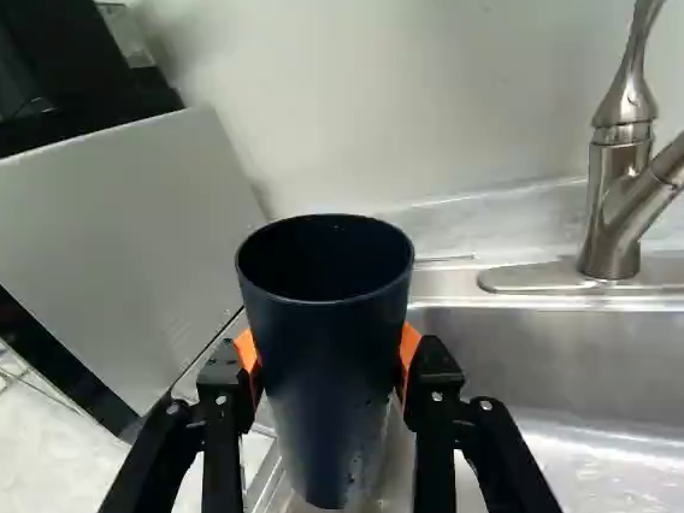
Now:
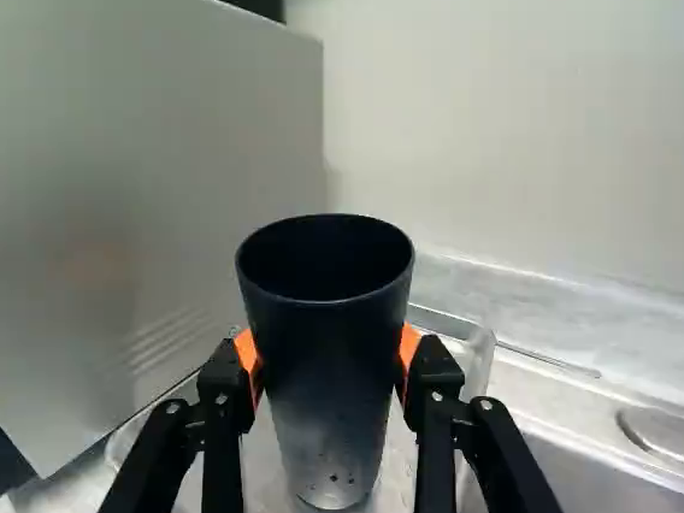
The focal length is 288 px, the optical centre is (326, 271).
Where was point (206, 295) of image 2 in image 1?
[198, 293]
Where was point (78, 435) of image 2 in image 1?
[153, 388]
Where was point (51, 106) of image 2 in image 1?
[78, 220]
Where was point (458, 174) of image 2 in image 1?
[340, 155]
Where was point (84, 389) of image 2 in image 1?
[147, 361]
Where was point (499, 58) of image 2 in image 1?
[329, 72]
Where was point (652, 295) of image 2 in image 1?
[484, 192]
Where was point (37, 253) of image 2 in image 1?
[99, 293]
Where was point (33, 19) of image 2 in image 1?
[54, 183]
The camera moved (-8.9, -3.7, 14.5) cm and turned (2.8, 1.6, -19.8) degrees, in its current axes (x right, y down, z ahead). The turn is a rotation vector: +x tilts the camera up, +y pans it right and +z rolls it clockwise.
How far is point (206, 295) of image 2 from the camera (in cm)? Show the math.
Match in image 1: (198, 293)
Lens distortion: small
Without the rotation = (198, 293) rotated by (-2.8, -1.6, 19.8) degrees = (186, 261)
Shift in y = 261 - 295 = -34 px
Pixels from centre = 261 - 271 = -10 px
Depth = (focal length * move down - pixels from centre * move ahead) / shift = (288 * (-3.7) - (-10) * 14.5) / (-34) = (-1065.6 - (-145)) / (-34) = -920.6 / (-34) = 27.1 cm
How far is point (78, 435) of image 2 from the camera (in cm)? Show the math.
Match in image 1: (153, 388)
Lens distortion: small
Without the rotation = (153, 388) rotated by (-2.8, -1.6, 19.8) degrees = (106, 337)
Shift in y = 337 - 435 = -98 px
Pixels from centre = 337 - 271 = 66 px
Depth = (focal length * move down - pixels from centre * move ahead) / shift = (288 * (-3.7) - 66 * 14.5) / (-98) = (-1065.6 - 957) / (-98) = -2022.6 / (-98) = 20.6 cm
